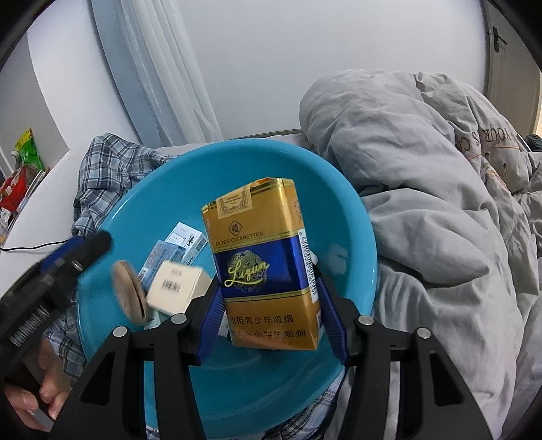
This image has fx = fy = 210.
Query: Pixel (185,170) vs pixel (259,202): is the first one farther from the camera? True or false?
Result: True.
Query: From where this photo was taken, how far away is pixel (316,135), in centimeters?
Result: About 29.4 centimetres.
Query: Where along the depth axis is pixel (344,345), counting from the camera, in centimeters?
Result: About 6.6 centimetres.
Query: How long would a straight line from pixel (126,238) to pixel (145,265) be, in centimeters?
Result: About 6.4 centimetres.
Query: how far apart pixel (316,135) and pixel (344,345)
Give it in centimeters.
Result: About 29.7 centimetres.
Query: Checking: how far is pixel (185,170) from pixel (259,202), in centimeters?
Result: About 24.2 centimetres.
